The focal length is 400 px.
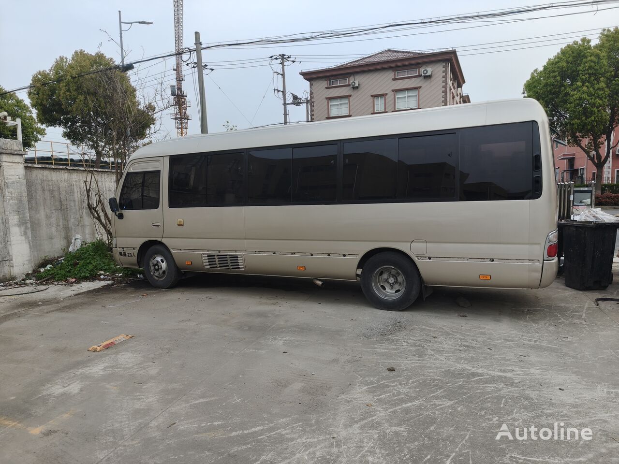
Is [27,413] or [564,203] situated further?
[564,203]

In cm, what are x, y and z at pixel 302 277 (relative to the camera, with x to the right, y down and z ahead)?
(-11, 78, 700)

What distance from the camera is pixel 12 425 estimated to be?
11.0 ft

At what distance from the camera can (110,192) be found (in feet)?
42.6

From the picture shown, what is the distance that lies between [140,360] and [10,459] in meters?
1.75

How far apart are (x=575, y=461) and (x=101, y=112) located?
19.0m

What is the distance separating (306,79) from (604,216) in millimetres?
29430

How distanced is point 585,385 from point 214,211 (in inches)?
237

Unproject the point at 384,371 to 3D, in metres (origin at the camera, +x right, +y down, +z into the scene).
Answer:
(0.78, 1.44, 4.17)

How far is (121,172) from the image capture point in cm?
1139

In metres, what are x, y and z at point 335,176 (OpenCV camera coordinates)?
(0.42, -0.89, 6.48)

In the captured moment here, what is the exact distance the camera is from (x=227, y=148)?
24.2 feet

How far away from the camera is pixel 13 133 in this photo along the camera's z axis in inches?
1075

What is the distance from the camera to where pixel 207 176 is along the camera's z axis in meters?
7.57

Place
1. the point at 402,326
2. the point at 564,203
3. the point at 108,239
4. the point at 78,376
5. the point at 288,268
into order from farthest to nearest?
the point at 108,239 → the point at 564,203 → the point at 288,268 → the point at 402,326 → the point at 78,376

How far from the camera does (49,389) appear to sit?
3.96 m

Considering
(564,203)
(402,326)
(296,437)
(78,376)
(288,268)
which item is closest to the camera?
(296,437)

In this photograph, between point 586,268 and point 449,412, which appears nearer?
point 449,412

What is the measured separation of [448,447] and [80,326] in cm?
535

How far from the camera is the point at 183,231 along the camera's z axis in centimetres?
786

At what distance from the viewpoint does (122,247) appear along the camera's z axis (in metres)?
8.66

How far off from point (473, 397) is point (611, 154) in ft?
153
